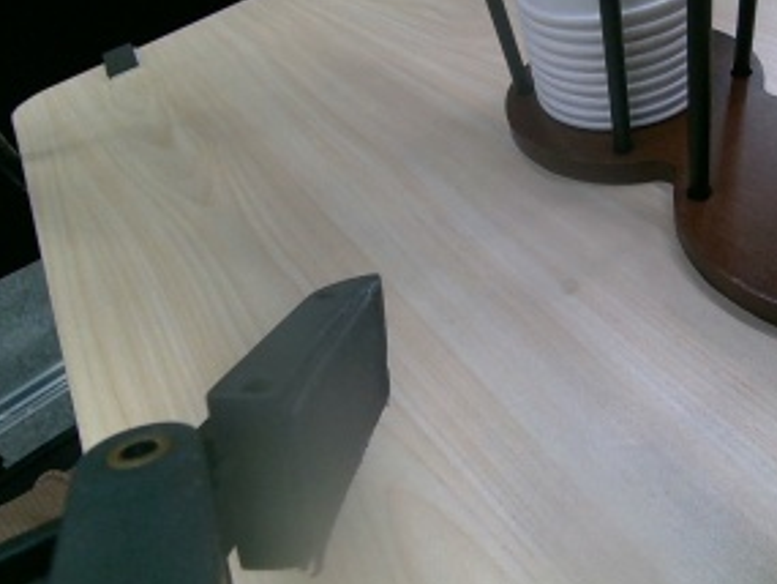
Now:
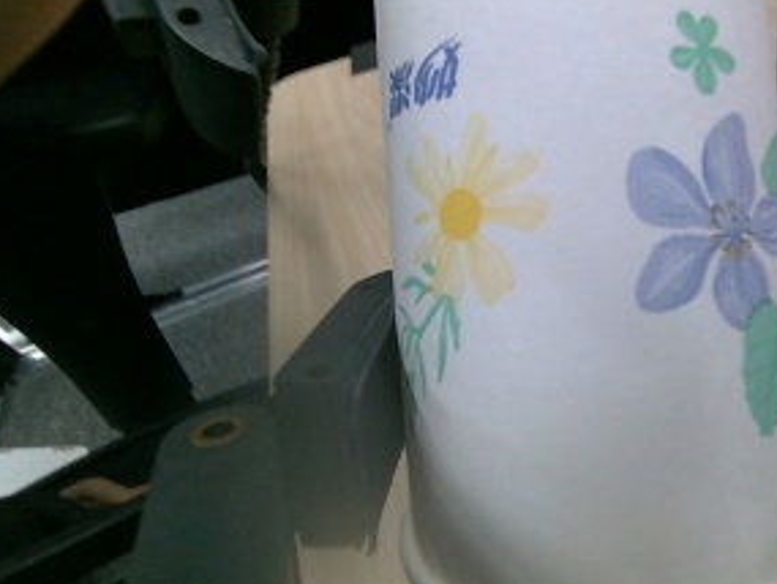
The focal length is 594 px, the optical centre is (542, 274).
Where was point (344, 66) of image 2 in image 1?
[99, 72]
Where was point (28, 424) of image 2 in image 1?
out of view
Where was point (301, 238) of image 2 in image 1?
[73, 222]
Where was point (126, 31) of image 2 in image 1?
moved
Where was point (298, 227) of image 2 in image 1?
[68, 214]
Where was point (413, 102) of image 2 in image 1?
moved
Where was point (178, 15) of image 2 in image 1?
out of view
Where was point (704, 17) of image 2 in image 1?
out of view
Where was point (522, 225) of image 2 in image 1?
out of view
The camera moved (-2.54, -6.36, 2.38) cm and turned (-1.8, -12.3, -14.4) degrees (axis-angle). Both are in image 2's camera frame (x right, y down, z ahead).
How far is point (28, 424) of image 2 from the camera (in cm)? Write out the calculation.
In image 1: out of view, so can't triangulate
Estimated depth ≈ 116.7 cm
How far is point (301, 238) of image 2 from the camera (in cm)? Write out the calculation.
In image 1: (73, 222)
Lens distortion: small
Without the rotation = (73, 222) rotated by (1.8, 12.3, 14.4) degrees = (275, 124)
Disparity in y = 124 - 238 = -114 px
Pixels from centre = 124 - 274 = -150 px
Depth = (focal length · move down - pixels from centre · move ahead) / disparity = (594 · (-6.36) - (-150) · 2.38) / (-114) = (-3777.84 - (-357)) / (-114) = -3420.84 / (-114) = 30.0 cm
